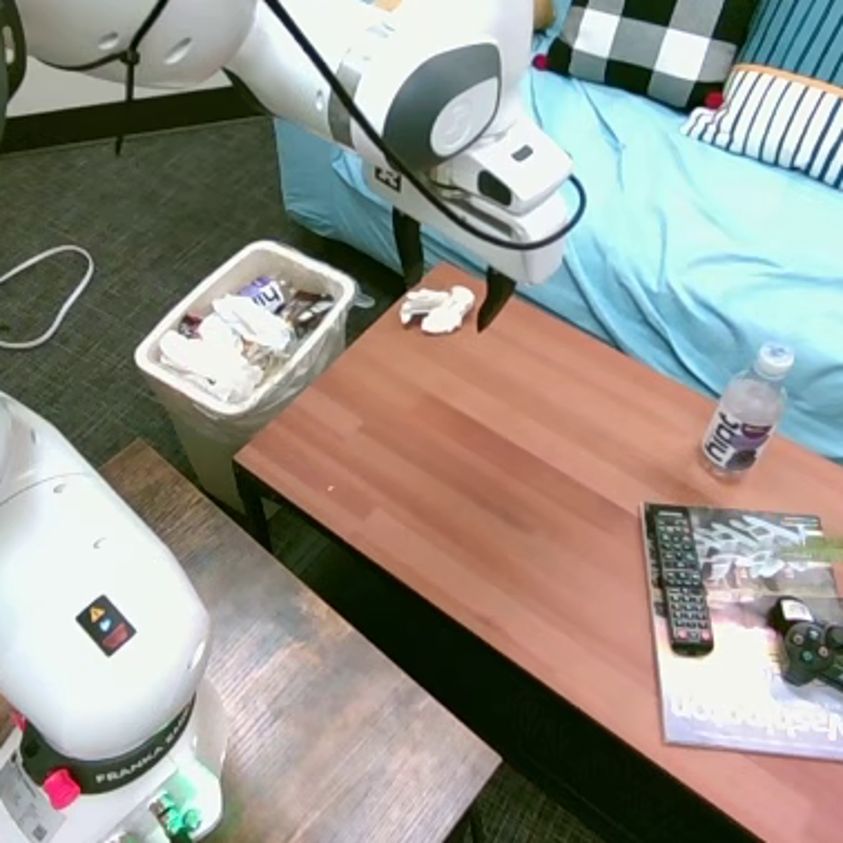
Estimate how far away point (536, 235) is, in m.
0.666
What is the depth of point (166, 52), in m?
0.360
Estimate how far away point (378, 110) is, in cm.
54.8
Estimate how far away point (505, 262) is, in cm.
71.3
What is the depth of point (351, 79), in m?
0.554
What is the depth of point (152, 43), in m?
0.356
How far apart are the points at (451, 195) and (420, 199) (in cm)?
3.8
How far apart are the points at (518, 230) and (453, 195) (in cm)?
7.1
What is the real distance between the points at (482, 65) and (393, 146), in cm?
7.8
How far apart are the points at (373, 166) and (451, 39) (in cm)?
23.2
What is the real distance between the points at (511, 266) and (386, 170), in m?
0.145
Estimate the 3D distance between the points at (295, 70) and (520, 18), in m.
0.159
